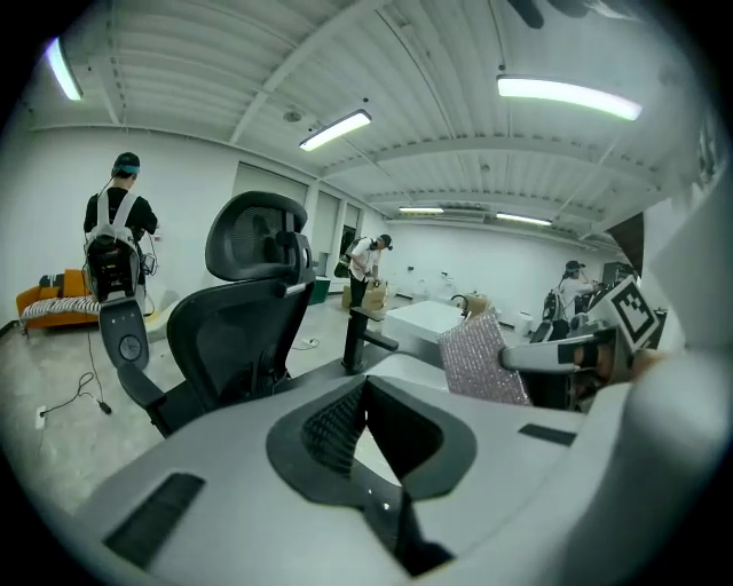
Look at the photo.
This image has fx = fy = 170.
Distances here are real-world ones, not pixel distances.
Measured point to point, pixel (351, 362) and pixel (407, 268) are 494 cm apart.
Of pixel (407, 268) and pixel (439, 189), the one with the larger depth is pixel (407, 268).
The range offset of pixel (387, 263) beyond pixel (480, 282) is 146 cm.
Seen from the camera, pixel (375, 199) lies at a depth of 442 cm.
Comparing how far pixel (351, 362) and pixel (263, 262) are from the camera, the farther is pixel (351, 362).
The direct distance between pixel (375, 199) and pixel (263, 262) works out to 478 cm.
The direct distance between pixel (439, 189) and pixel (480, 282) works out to 256 cm.
